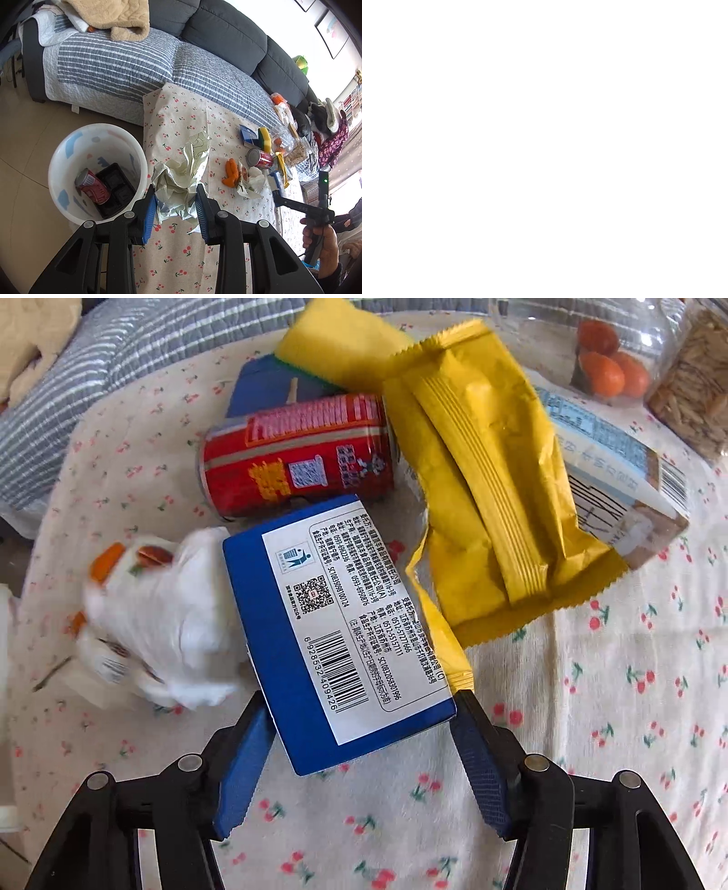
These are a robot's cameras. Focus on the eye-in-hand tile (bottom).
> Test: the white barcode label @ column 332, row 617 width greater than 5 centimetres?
no
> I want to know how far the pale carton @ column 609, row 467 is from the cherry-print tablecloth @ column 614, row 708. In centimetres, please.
10.4
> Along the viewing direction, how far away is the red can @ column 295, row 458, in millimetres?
115
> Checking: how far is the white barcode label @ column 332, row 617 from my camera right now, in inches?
4.1
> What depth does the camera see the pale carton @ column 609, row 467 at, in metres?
0.088
